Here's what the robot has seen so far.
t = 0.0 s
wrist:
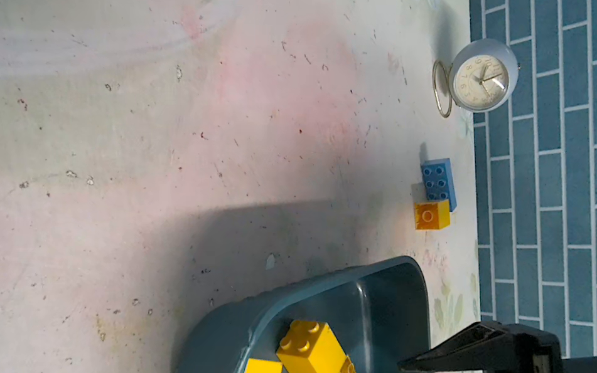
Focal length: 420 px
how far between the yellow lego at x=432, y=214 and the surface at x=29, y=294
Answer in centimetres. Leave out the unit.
43.3

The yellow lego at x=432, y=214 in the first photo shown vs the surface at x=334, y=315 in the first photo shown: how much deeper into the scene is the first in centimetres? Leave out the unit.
14.6

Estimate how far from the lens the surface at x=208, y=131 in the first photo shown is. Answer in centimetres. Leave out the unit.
28.2

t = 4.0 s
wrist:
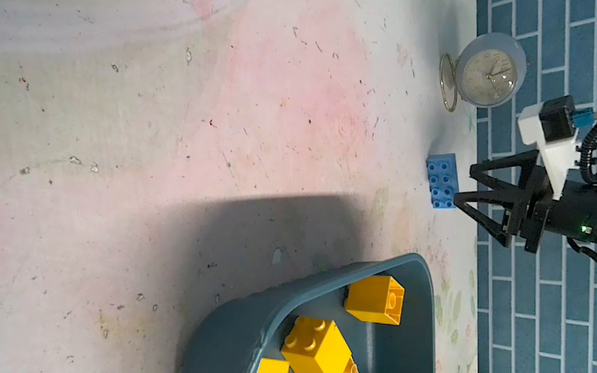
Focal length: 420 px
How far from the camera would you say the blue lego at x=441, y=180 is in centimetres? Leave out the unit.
54.4

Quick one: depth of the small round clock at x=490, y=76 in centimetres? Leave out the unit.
57.4

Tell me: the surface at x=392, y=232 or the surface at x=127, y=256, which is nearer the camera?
surface at x=127, y=256

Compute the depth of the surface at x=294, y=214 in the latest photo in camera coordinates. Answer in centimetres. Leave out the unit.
32.6

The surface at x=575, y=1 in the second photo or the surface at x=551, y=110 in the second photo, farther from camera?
surface at x=575, y=1 in the second photo

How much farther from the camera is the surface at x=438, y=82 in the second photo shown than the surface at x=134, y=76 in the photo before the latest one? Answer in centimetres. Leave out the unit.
34.9

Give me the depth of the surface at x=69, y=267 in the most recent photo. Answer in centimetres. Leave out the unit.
19.6

